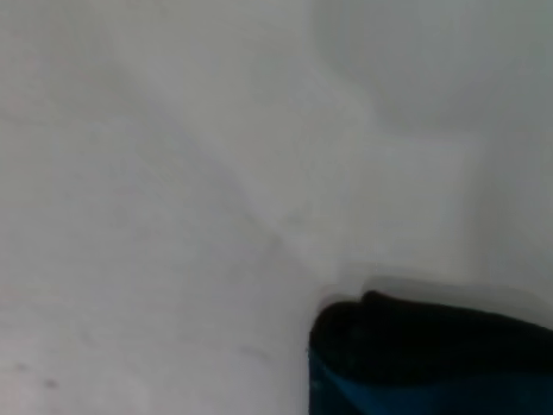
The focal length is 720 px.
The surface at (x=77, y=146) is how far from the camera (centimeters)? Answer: 18.5 centimeters.
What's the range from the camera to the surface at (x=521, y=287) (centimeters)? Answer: 19.8 centimeters.
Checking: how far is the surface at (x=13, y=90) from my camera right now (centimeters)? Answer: 18.2 centimeters.
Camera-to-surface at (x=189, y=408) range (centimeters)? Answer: 19.7 centimeters.
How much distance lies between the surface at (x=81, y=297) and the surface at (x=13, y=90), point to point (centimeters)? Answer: 5.5 centimeters.
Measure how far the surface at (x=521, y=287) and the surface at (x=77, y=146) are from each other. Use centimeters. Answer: 12.5 centimeters.
